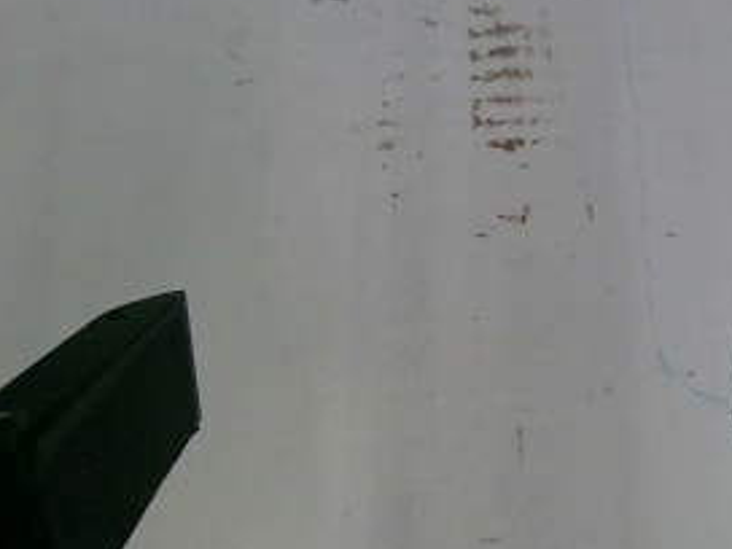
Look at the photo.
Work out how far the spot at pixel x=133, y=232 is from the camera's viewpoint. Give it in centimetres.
25.1 centimetres.

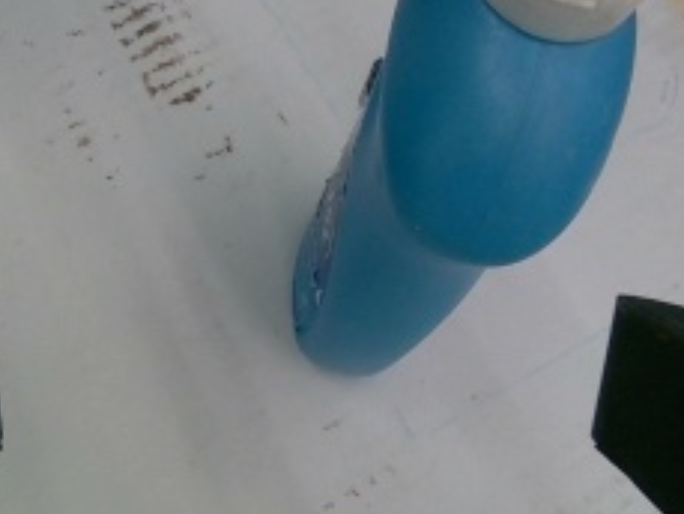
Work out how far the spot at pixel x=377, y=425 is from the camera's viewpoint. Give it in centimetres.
27.4 centimetres.

